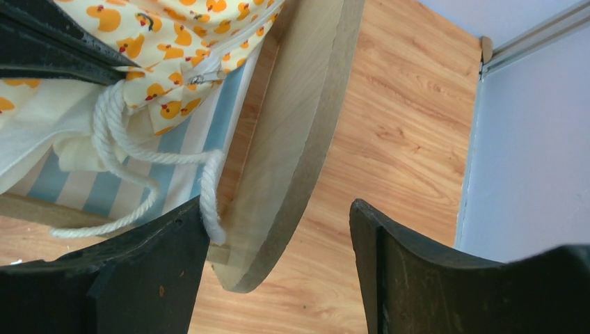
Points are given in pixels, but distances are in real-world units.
Euclidean distance the point at 170,21 to the point at 563,221	52.5cm
range to the point at 522,246	44.1cm
camera depth of the point at 170,21	18.7cm
